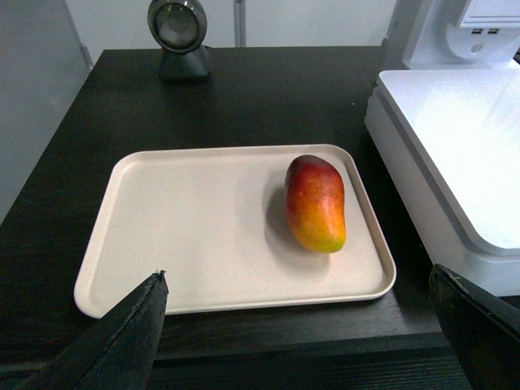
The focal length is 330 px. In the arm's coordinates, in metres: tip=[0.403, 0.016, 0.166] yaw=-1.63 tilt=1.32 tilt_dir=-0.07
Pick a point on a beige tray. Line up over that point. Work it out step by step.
Beige tray: pixel (188, 236)
Going straight down, the gripper lands: below the image
Gap right in the image ~ -0.087 m
Gap up in the image ~ 0.167 m
Image right, in the arm's axes = (cos(yaw), sin(yaw)) = (cos(-1.63), sin(-1.63)) = (-0.059, -0.998)
Image up, in the arm's axes = (-sin(yaw), cos(yaw)) = (0.998, -0.059)
Move = gap right * image right + gap up * image up = -0.087 * (-0.059, -0.998) + 0.167 * (0.998, -0.059) = (0.172, 0.077) m
New position = tip + move = (0.403, 0.016) + (0.172, 0.077) = (0.575, 0.093) m
Distance to move = sqrt(0.172**2 + 0.077**2) = 0.188 m
Already lined up (within 0.02 m)? 0.188 >= 0.02, so no
